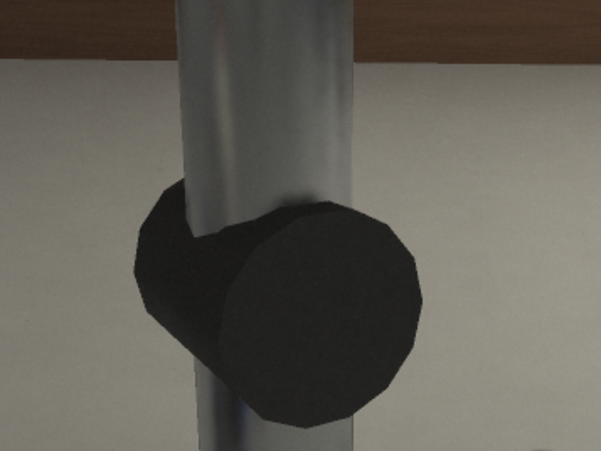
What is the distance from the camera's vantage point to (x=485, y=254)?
1.198 m

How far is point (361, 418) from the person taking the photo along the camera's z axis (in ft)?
2.624

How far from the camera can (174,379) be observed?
878 millimetres

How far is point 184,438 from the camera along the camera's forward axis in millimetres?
775

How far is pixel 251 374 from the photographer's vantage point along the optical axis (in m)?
0.455

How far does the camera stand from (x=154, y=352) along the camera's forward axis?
3.068ft

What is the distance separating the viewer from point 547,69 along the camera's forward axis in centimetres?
274.4

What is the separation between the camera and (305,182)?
464 mm
